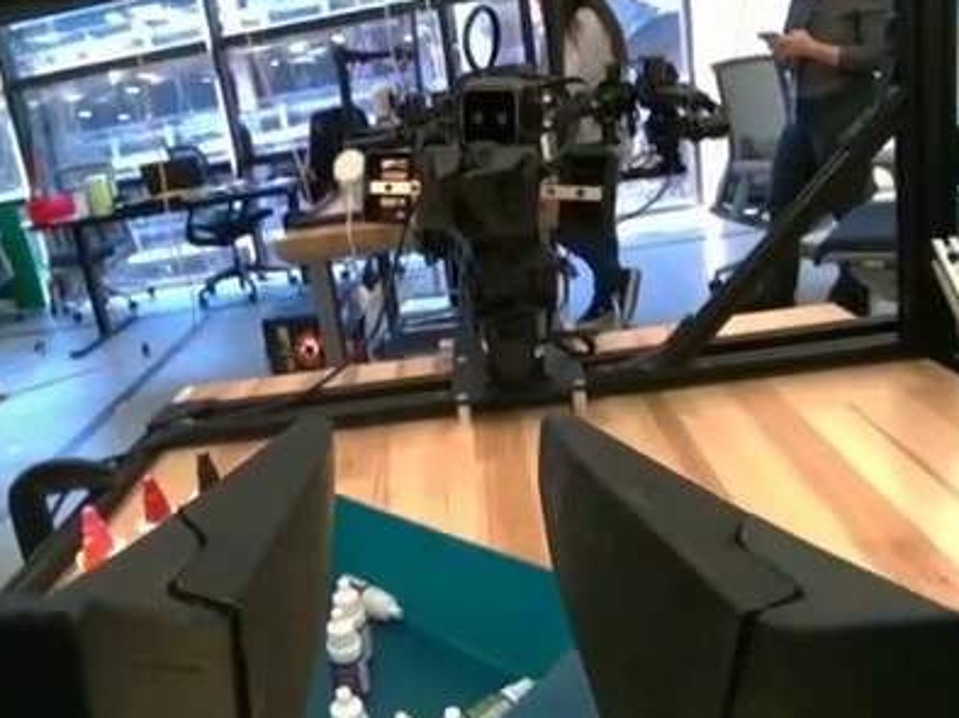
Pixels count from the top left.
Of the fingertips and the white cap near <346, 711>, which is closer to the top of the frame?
The fingertips.
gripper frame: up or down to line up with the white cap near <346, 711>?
Down.
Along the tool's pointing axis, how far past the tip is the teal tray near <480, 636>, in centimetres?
Approx. 24.6 cm.
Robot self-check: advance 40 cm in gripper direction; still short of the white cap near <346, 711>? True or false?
False.
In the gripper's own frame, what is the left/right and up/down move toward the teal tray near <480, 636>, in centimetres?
4.9 cm right, then 25.5 cm down.
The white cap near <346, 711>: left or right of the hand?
Left.
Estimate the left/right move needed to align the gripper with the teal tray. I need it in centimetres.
4.9 cm right.
